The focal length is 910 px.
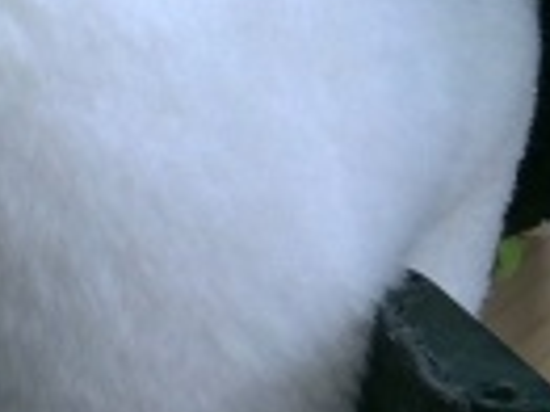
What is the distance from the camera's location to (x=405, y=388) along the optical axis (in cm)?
8.2

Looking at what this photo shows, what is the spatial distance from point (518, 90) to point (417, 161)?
21 millimetres

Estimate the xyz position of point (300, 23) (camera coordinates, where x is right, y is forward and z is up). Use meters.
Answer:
(0.002, 0.102, 0.019)

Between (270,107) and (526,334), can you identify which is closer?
(270,107)

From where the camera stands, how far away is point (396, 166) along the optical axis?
0.353 feet

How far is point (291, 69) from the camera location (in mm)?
100

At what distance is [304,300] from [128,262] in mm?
19

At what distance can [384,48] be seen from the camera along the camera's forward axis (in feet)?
0.354

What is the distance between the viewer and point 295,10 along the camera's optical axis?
10.1cm

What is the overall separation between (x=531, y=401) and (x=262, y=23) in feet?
0.151

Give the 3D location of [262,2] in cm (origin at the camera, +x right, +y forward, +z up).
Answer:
(-0.2, 9.9, 2.1)

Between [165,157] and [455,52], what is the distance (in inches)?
1.60

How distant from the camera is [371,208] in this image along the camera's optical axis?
4.04 inches

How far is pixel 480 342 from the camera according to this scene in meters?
0.085

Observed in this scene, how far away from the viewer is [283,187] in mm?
97

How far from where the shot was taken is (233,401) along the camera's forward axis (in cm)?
9.5

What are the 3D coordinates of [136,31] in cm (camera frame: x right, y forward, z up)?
(-1.4, 9.0, 1.7)
